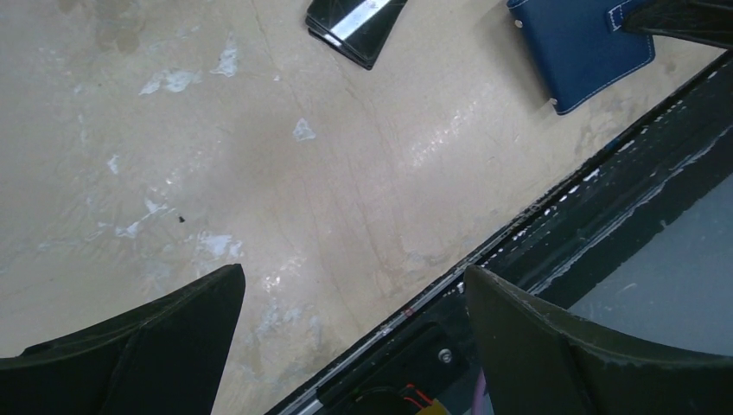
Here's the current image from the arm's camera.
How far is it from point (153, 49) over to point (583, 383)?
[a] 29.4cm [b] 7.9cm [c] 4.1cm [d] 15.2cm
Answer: [a]
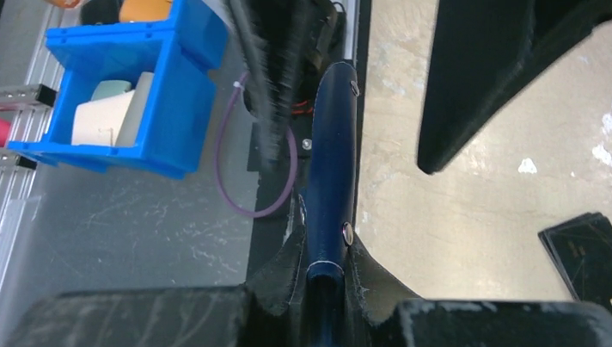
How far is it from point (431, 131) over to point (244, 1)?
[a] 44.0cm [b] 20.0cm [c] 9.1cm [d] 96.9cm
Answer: [c]
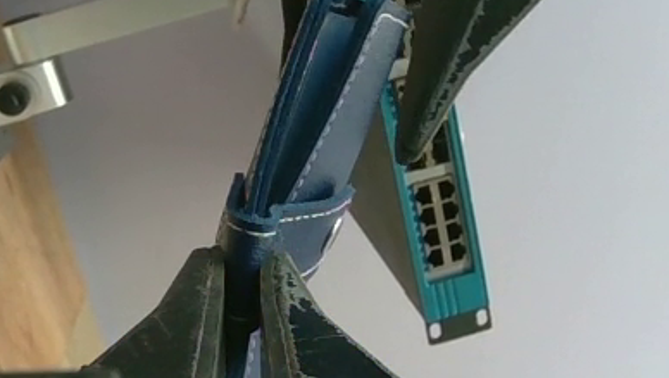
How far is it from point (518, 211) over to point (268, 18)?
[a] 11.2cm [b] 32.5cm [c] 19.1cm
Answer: [b]
